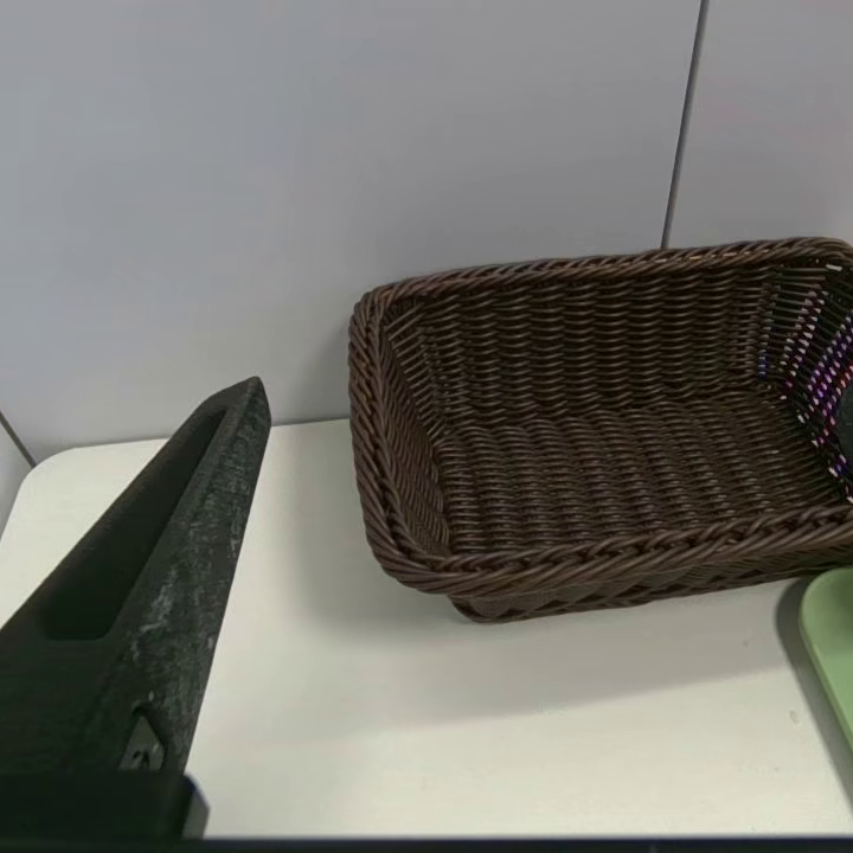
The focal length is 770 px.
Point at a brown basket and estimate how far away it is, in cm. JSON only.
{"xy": [594, 395], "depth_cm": 47.8}
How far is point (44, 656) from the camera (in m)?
0.069
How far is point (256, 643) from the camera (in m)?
0.391
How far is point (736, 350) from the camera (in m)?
0.479
